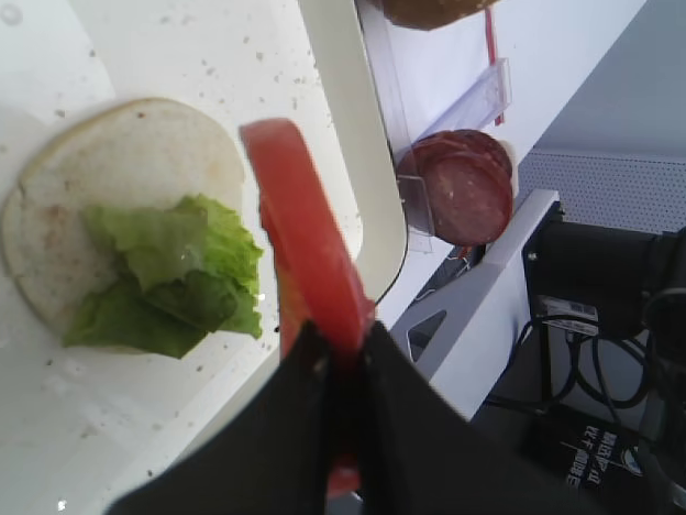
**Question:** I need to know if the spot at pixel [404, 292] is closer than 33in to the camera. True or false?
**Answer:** true

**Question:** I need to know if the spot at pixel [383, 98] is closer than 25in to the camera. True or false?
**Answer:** true

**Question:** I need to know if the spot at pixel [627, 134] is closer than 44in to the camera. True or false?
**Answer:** false

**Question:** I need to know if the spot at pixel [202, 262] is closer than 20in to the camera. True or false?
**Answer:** true

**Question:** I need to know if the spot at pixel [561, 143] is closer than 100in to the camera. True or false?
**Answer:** true

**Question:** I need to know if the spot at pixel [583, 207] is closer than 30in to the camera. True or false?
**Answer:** false

